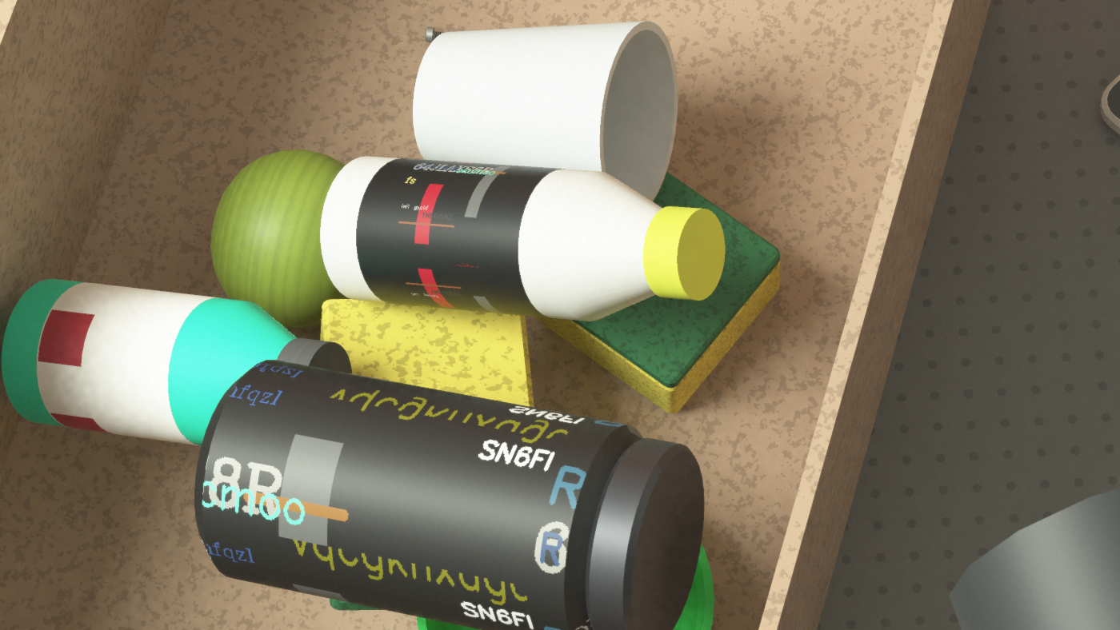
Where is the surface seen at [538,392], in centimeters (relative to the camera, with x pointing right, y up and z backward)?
(-0.8, -2.8, -139.4)

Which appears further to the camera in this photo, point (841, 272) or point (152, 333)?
point (841, 272)

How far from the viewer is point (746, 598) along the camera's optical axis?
53.58 inches

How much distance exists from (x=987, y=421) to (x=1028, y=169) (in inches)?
3.93

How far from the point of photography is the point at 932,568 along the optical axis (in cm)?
136.5

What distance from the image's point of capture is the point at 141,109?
4.741ft

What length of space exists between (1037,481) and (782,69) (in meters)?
0.18

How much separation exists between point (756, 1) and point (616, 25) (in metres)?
0.12

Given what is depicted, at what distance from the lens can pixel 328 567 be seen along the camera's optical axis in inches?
47.80

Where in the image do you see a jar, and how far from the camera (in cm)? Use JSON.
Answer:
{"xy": [446, 504], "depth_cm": 119.2}

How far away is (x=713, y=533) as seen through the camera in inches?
53.97

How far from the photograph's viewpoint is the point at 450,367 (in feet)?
4.36

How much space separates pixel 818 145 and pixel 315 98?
186mm

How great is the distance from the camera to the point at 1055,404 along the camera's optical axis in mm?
1387

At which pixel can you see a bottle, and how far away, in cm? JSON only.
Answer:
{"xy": [510, 239], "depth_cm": 128.1}

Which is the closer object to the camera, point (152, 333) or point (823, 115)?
point (152, 333)

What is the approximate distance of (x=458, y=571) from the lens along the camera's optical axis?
1.19 m

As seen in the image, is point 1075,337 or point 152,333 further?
point 1075,337

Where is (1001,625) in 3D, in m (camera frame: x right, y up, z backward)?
(0.084, -0.059, -0.746)
